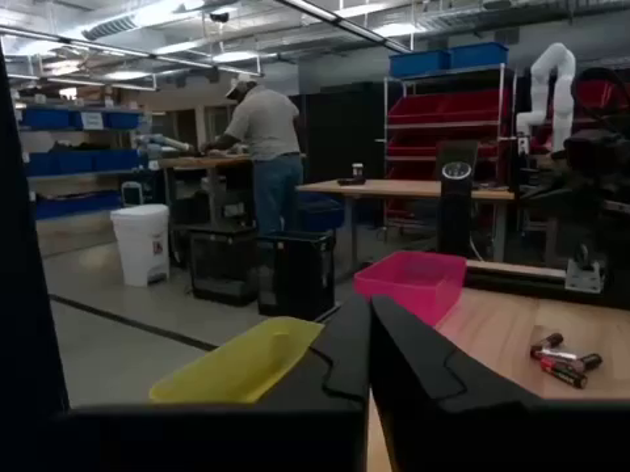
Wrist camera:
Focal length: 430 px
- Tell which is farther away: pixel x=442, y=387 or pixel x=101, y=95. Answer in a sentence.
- The farther one is pixel x=101, y=95.
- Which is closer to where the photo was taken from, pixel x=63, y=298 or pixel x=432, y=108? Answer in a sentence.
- It's pixel x=63, y=298.
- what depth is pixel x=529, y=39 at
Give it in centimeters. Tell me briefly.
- Roughly 457 cm from the viewpoint.
